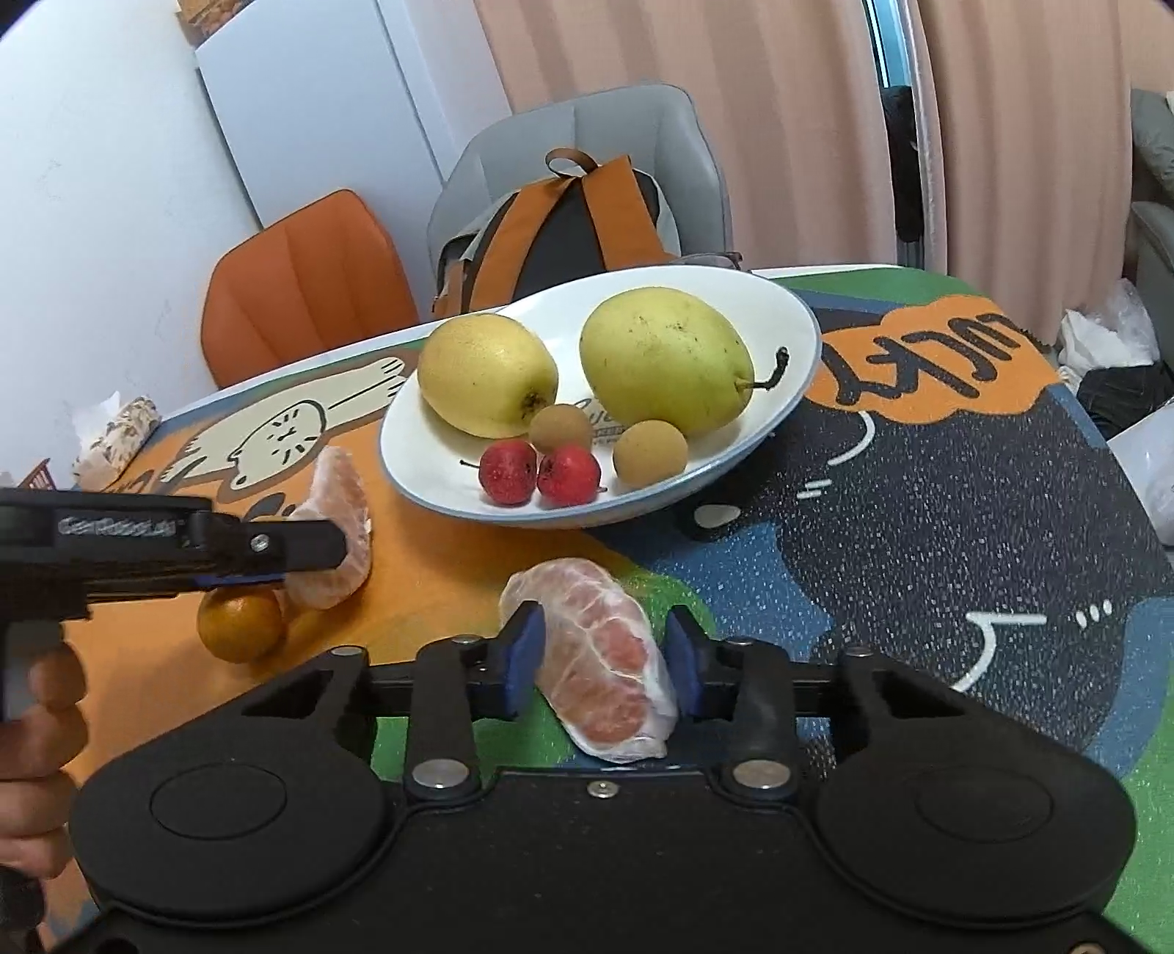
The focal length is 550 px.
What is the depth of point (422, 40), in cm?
74.5
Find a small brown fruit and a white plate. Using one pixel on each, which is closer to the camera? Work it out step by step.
Small brown fruit: pixel (650, 452), depth: about 20.1 cm
White plate: pixel (425, 452), depth: about 25.0 cm
Comparison: 20.1 < 25.0
Answer: small brown fruit
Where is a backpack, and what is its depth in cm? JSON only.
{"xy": [569, 227], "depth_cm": 63.0}
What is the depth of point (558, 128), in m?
0.71
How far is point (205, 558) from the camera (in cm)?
12.4
